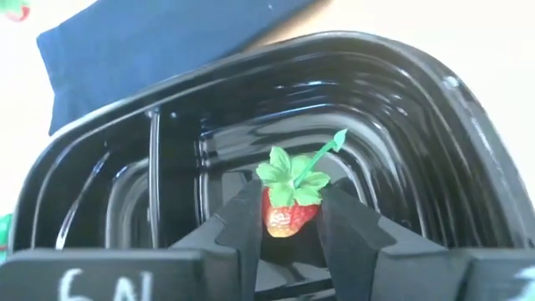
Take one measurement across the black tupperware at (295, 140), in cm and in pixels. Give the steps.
True size ≈ 19.7 cm
Opposite edges: (52, 142), (499, 139)
Size in the image = √((499 - 52)² + (142 - 139)²) = 447 px
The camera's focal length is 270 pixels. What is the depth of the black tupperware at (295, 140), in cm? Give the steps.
Distance = focal length × true size / size in the image = 270 × 19.7 / 447 = 11.9 cm
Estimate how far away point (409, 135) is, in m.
0.120
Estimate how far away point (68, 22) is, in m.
0.228
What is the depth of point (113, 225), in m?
0.173
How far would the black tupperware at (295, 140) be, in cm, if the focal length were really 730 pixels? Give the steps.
Distance = focal length × true size / size in the image = 730 × 19.7 / 447 = 32.2 cm
